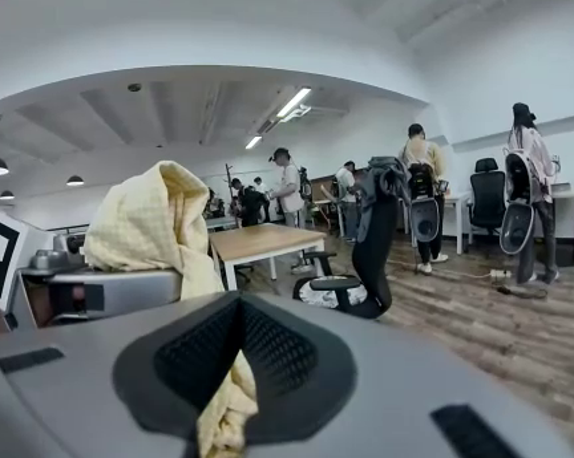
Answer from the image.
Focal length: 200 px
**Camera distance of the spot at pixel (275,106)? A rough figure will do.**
The spot at pixel (275,106) appears at a camera distance of 4.0 meters.

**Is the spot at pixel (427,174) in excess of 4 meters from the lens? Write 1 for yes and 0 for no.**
0

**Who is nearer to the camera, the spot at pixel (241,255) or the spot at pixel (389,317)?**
For the spot at pixel (241,255) versus the spot at pixel (389,317), closer to the camera is the spot at pixel (241,255).

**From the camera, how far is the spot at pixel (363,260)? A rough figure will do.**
The estimated depth of the spot at pixel (363,260) from the camera is 1.2 meters.

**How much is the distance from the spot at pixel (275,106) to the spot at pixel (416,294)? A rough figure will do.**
Taking depth into account, the spot at pixel (275,106) and the spot at pixel (416,294) are 4.2 meters apart.

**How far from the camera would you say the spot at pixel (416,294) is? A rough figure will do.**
The spot at pixel (416,294) appears at a camera distance of 1.7 meters.

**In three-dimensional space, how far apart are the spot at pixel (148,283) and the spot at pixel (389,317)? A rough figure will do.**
Taking depth into account, the spot at pixel (148,283) and the spot at pixel (389,317) are 1.8 meters apart.

